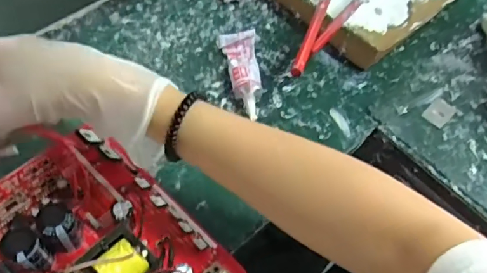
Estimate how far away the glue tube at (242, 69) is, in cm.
42.3
